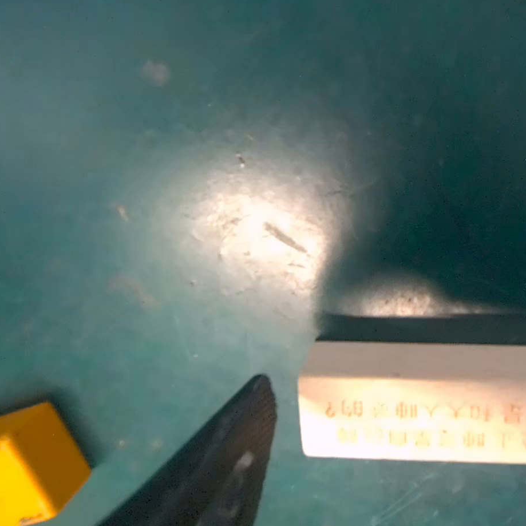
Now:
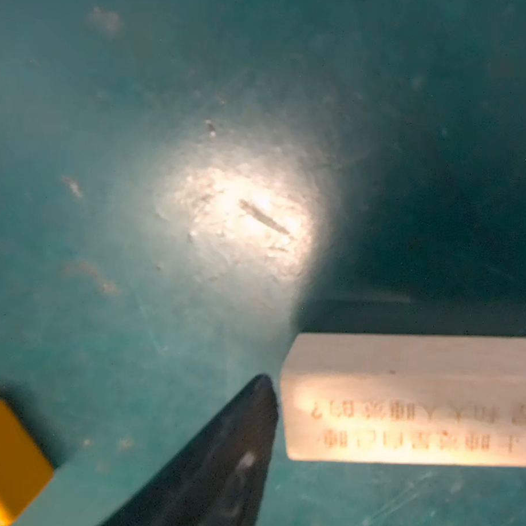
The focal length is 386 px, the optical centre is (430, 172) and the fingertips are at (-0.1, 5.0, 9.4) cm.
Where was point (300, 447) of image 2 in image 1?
[315, 445]
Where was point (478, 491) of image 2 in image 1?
[477, 492]
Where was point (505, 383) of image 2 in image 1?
[497, 386]
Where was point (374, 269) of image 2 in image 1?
[381, 283]
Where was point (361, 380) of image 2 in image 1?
[369, 383]
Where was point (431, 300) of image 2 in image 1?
[432, 312]
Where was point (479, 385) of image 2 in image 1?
[475, 387]
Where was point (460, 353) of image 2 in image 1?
[457, 358]
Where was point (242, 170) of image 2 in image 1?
[267, 196]
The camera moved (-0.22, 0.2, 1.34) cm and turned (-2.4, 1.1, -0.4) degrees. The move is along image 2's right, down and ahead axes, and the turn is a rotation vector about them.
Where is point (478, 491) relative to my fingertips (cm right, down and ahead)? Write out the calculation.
Match in image 1: (477, 492)
Lens distortion: small
Without the rotation = (477, 492) rotated by (2.4, -1.1, 0.4) degrees = (466, 465)
Disparity in y = 465 - 491 = -26 px
Pixels from centre = 465 - 172 = 293 px
Depth = (focal length · move down - pixels from centre · move ahead) / disparity = (386 · 0.2 - 293 · 1.34) / (-26) = (77.2 - 392.62) / (-26) = -315.42 / (-26) = 12.1 cm
Right of the camera ≈ 1.5 cm
Down from the camera ≈ 9.4 cm
From the fingertips = (right, down, depth) - fingertips = (1.5, 9.4, 12.1) - (-0.1, 5.0, 9.4) = (1.6, 4.4, 2.7) cm
Would closing now pinch that exact spot? no
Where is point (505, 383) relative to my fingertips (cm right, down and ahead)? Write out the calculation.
Match in image 1: (497, 386)
Lens distortion: small
Without the rotation = (497, 386) rotated by (2.4, -1.1, 0.4) degrees = (487, 365)
Disparity in x = 487 - 505 = -18 px
Pixels from centre = 487 - 430 = 57 px
Depth = (focal length · move right - pixels from centre · move ahead) / disparity = (386 · (-0.22) - 57 · 1.34) / (-18) = (-84.92 - 76.38) / (-18) = -161.3 / (-18) = 9.0 cm
Right of the camera ≈ 1.7 cm
Down from the camera ≈ 4.6 cm
From the fingertips = (right, down, depth) - fingertips = (1.7, 4.6, 9.0) - (-0.1, 5.0, 9.4) = (1.8, -0.4, -0.4) cm
Would closing now pinch that exact spot? yes
